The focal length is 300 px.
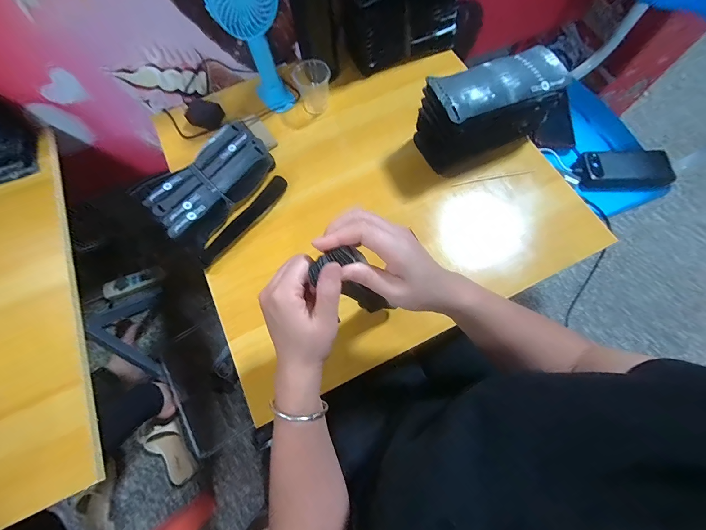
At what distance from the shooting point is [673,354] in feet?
3.61

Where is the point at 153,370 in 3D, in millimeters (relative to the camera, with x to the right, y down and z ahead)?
(-498, 264, 740)

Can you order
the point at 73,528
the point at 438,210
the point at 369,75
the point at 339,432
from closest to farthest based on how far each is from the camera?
the point at 339,432 < the point at 438,210 < the point at 369,75 < the point at 73,528

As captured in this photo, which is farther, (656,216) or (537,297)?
(656,216)

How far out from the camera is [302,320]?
245mm

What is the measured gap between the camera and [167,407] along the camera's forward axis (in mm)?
771

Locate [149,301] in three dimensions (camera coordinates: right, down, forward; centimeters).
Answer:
(-67.4, 12.2, 98.5)

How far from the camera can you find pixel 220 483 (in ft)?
2.73

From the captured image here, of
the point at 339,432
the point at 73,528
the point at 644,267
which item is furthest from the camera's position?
the point at 644,267

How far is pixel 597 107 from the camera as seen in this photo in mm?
695

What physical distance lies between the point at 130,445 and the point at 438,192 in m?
1.05

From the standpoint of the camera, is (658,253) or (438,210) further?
(658,253)

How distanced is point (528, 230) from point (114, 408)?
113.2 centimetres

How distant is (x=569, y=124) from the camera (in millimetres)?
662

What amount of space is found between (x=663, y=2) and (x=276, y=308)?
4.065ft

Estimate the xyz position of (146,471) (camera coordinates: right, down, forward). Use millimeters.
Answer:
(-591, 590, 849)

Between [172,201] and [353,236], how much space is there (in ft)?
1.27

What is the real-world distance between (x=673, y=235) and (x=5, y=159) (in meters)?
2.11

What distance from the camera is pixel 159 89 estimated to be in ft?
1.98

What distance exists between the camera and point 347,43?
618 mm

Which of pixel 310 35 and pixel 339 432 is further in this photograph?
pixel 310 35

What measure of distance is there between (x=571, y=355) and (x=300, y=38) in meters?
0.65

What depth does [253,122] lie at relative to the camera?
571 mm
